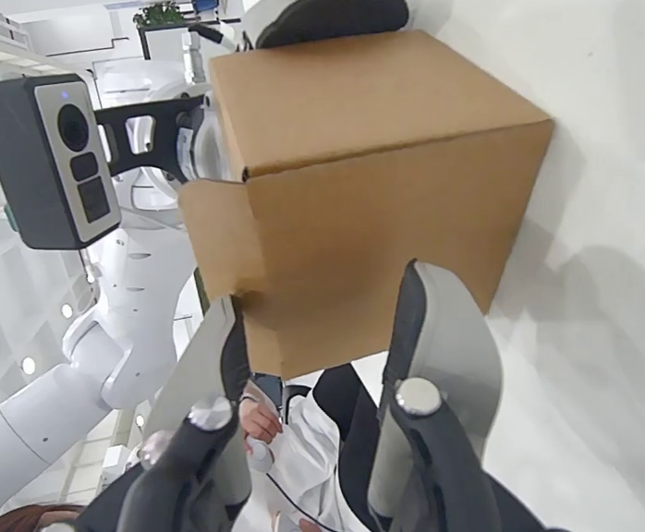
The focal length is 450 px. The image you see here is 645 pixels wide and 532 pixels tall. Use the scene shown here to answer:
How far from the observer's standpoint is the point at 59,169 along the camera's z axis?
18.2 centimetres

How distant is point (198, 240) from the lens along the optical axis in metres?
0.12

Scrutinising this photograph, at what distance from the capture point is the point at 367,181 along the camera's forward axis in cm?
10.8

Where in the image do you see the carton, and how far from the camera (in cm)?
(387, 136), 10.7 cm

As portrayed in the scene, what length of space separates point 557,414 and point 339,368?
70.3 centimetres

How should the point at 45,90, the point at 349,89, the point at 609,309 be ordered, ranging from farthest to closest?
the point at 45,90
the point at 349,89
the point at 609,309

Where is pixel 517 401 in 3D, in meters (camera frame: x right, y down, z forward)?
(0.071, 0.049, 0.155)

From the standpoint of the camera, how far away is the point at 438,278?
4.13 inches

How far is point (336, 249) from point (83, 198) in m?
0.14

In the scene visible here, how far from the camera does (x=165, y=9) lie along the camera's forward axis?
17.534 ft

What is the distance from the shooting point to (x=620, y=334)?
0.10m

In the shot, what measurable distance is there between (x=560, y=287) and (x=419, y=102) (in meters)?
0.06

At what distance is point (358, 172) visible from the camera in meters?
0.11

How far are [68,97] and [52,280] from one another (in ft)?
24.60

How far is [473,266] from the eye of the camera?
0.14m

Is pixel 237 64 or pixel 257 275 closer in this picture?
pixel 257 275

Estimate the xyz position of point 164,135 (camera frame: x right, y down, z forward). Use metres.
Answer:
(-0.083, -0.068, 0.231)

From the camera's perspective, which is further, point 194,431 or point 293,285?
point 293,285
